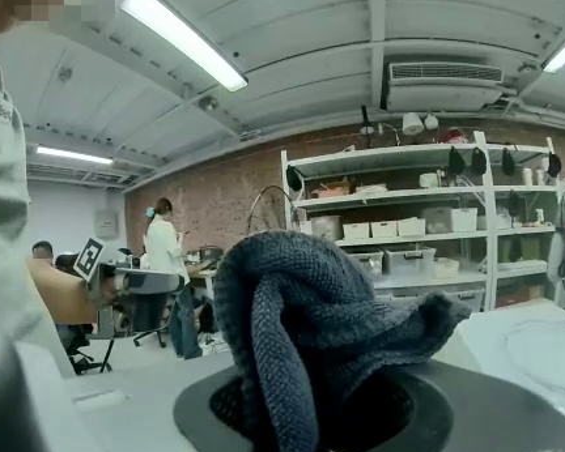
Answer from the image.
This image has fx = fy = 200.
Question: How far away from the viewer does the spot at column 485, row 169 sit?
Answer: Somewhere near 1.180 m.

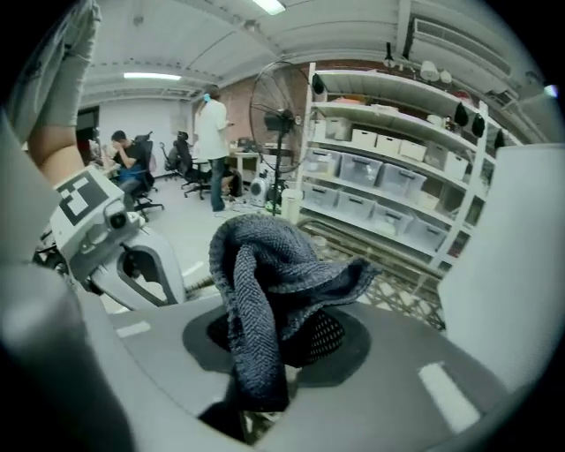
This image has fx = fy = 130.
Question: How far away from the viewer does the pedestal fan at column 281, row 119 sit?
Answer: Somewhere near 0.789 m.

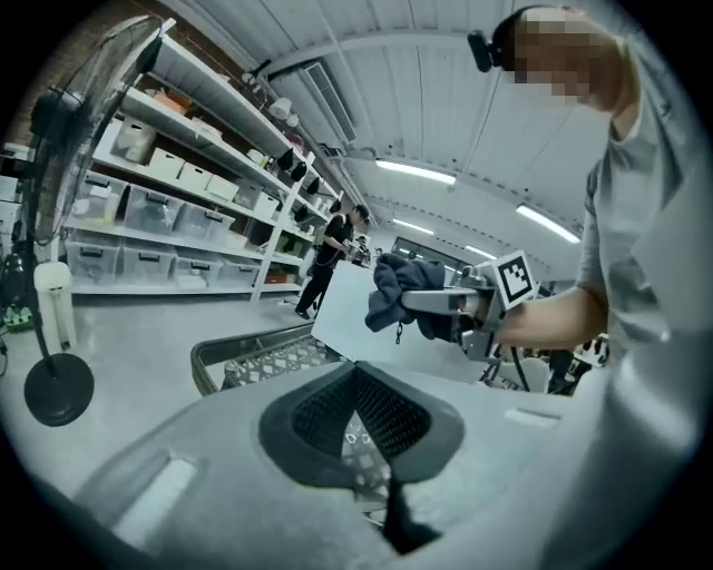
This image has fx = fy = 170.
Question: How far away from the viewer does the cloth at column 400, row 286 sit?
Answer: Somewhere near 0.216 m.

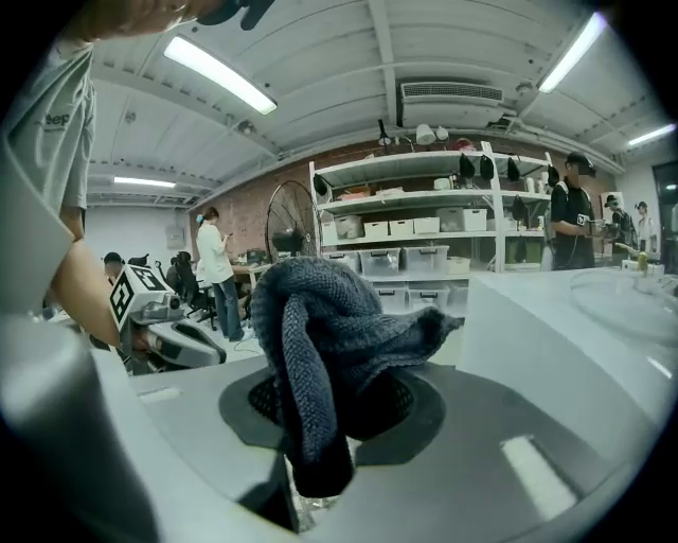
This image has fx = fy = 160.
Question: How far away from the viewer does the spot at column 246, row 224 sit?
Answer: Somewhere near 2.943 m.

